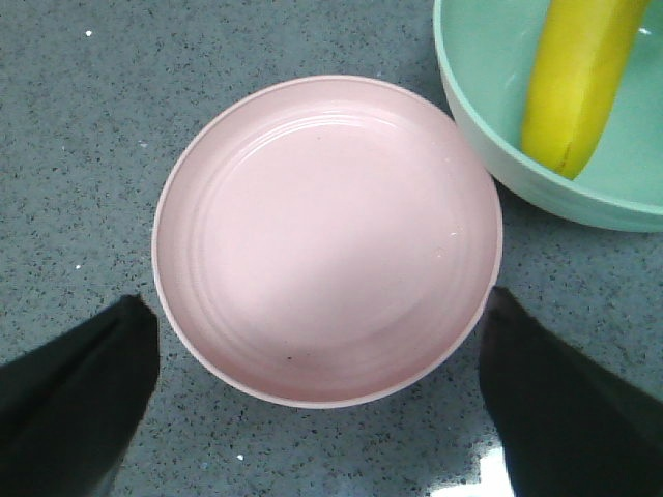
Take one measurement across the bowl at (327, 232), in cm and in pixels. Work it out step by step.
Real size ≈ 19.7 cm
Edge pixels: (230, 108), (419, 378)
Apparent size = √((419 - 230)² + (378 - 108)²) = 330 px
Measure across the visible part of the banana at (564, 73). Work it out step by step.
Real size ≈ 4.1 cm
Edge pixels: (535, 63), (615, 91)
Apparent size = √((615 - 535)² + (91 - 63)²) = 85 px
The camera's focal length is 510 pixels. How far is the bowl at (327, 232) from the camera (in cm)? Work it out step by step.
Distance from the camera = focal length · real size / apparent size = 510 · 19.7 / 330 = 30.4 cm
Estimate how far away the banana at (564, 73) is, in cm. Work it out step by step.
Distance from the camera = focal length · real size / apparent size = 510 · 4.1 / 85 = 24.6 cm
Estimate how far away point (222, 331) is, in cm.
28.7
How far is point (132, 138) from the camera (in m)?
0.36
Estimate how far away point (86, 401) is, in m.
0.08
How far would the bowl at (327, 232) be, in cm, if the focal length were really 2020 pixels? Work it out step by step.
Distance from the camera = focal length · real size / apparent size = 2020 · 19.7 / 330 = 120.6 cm
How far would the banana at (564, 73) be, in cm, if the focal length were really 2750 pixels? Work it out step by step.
Distance from the camera = focal length · real size / apparent size = 2750 · 4.1 / 85 = 132.6 cm
